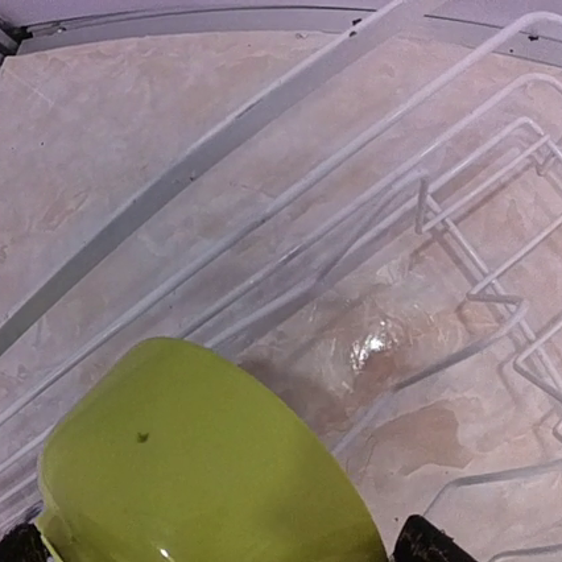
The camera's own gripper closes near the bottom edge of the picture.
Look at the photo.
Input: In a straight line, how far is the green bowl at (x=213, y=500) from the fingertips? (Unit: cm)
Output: 2.2
